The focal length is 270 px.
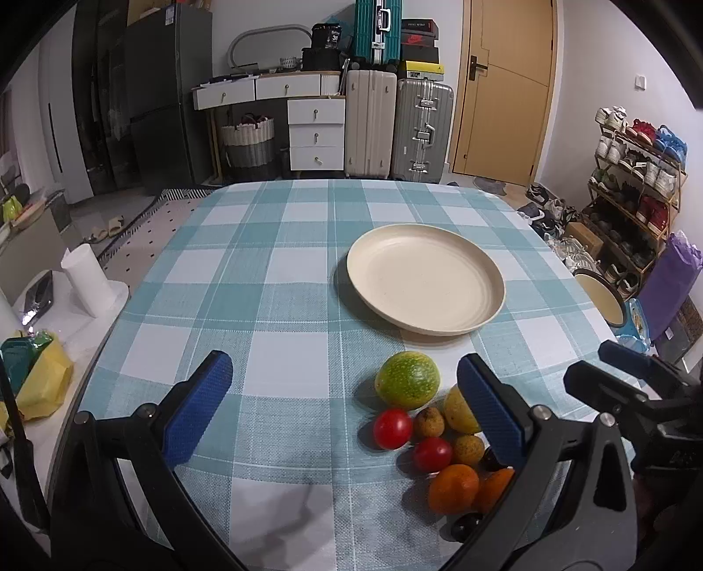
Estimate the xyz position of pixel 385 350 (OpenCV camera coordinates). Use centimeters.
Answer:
(4.5, 8.2, 28.4)

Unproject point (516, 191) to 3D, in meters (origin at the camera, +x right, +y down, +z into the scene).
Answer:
(1.626, -0.792, 2.104)

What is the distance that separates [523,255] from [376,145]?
1476mm

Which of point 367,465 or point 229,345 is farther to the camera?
point 229,345

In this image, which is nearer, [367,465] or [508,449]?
[508,449]

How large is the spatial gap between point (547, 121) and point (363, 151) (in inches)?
77.58

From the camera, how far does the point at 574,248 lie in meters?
1.228

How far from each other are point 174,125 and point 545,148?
10.832ft

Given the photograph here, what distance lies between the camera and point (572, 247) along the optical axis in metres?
1.240

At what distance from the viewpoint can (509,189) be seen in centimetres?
211.6

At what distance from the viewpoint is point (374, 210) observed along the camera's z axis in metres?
0.532

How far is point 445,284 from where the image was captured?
36.1 cm

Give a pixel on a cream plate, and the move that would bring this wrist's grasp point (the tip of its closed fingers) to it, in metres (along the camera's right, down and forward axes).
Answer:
(425, 278), offset (0.114, -0.031, 0.241)

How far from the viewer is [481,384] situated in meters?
0.083

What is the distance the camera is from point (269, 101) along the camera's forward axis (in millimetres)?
1582

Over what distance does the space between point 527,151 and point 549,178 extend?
0.356m

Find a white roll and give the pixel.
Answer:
(88,281)

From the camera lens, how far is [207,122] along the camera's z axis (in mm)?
1640

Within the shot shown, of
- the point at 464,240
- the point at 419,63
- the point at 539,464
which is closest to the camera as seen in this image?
the point at 539,464
